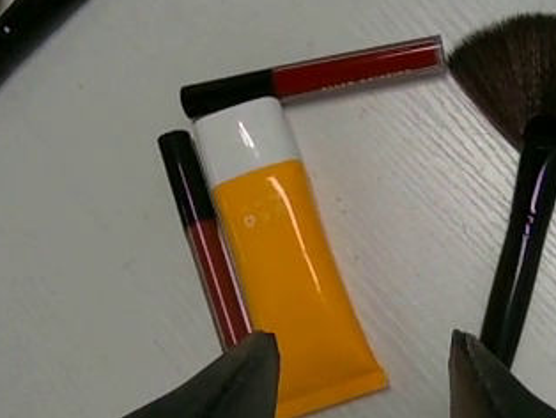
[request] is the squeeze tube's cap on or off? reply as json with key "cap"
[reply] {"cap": "on"}
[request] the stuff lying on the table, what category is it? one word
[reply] cosmetics
[request] Compute the depth of the surface at x=200, y=13 in camera coordinates.
[reply] roughly 12 inches
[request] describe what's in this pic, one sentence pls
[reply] A squeeze tube, two lip gloss tubes and a makeup brush lie on a pale surface, with dark gripper fingers at the bottom edge.
